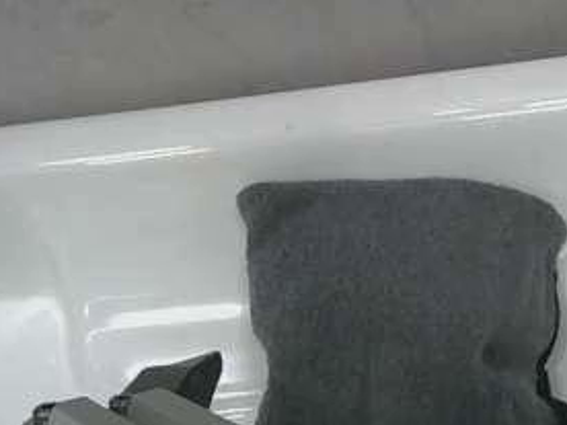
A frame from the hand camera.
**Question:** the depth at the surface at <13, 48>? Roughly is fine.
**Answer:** The picture puts the surface at <13, 48> at a depth of 11 inches.

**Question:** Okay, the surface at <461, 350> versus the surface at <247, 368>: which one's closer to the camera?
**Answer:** In the comparison between the surface at <461, 350> and the surface at <247, 368>, the closer to the camera is the surface at <461, 350>.

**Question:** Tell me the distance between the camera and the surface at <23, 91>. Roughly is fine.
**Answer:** The scene depth at the surface at <23, 91> is 11 inches.

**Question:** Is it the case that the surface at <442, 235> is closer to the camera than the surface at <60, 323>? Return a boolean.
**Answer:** true

